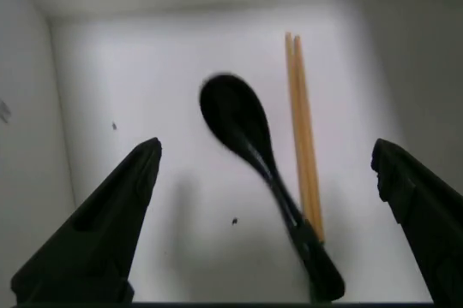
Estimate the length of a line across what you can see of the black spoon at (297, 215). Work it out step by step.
Physical size ≈ 17.9 cm
Endpoints: (212, 78), (344, 290)
Apparent size = sqrt((344 - 212)^2 + (290 - 78)^2) = 250 px
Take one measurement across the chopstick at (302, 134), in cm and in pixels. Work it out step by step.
Physical size ≈ 15.4 cm
Endpoints: (292, 35), (313, 228)
Apparent size = sqrt((313 - 292)^2 + (228 - 35)^2) = 194 px
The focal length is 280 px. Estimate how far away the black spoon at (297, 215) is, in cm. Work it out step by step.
Distance from the camera = focal length * physical size / apparent size = 280 * 17.9 / 250 = 20.0 cm
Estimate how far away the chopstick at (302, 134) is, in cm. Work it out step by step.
Distance from the camera = focal length * physical size / apparent size = 280 * 15.4 / 194 = 22.2 cm
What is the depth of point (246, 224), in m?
0.196
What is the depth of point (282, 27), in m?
0.226
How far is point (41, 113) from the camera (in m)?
0.165
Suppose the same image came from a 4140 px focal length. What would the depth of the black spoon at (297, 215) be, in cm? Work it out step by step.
Distance from the camera = focal length * physical size / apparent size = 4140 * 17.9 / 250 = 296.4 cm
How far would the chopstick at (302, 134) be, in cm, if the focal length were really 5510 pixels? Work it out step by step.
Distance from the camera = focal length * physical size / apparent size = 5510 * 15.4 / 194 = 437.4 cm
